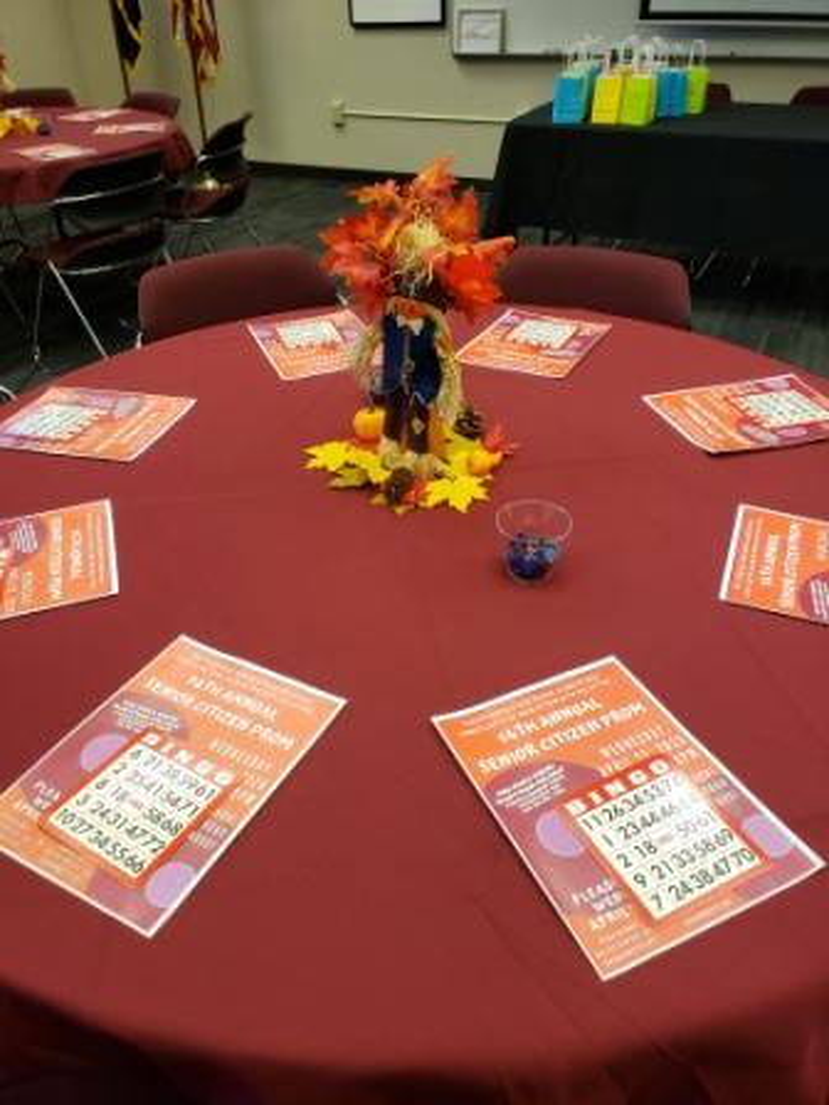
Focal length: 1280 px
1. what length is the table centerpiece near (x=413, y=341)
about 1.2 feet
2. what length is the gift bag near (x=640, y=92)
about 0.6 feet
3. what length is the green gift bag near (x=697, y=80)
about 0.6 feet
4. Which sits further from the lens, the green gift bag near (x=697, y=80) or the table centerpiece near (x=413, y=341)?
the green gift bag
